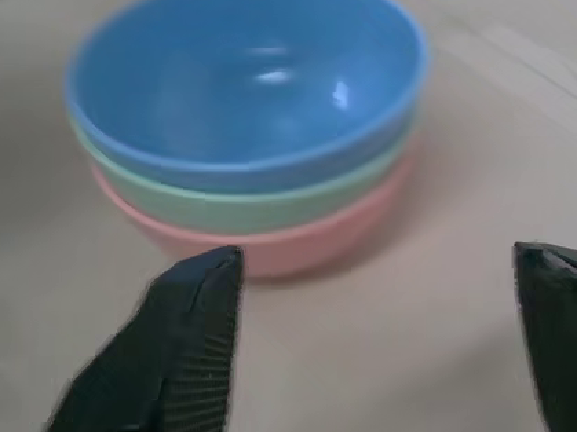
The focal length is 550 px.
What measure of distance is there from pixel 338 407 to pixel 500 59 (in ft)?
0.833

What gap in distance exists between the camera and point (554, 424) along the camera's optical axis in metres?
0.080

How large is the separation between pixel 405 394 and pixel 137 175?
0.121 m

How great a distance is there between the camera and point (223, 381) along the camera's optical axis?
0.086 m

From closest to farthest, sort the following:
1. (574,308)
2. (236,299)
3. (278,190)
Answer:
1. (574,308)
2. (236,299)
3. (278,190)

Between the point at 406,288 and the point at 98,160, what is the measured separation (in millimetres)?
131

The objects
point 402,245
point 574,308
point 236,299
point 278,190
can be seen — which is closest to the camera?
point 574,308

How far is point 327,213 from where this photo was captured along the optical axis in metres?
0.191

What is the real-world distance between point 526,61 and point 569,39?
45mm

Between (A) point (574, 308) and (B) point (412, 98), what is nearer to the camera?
(A) point (574, 308)

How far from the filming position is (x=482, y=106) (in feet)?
1.008

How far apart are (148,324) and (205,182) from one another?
0.359 feet

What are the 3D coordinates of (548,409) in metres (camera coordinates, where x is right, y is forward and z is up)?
(0.041, 0.082, -0.030)

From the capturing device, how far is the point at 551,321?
8.1cm

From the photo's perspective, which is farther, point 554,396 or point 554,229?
point 554,229

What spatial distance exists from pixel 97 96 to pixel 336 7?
0.114m

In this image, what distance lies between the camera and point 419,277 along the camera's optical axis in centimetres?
23.0

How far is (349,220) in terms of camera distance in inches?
7.74

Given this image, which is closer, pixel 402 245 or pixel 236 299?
pixel 236 299

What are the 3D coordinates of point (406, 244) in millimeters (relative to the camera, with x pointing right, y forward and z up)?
(53, 242, -13)

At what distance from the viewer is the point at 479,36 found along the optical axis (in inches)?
14.02

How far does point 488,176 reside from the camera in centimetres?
26.9

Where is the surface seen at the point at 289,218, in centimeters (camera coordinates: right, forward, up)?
(0.1, 18.7, -0.1)
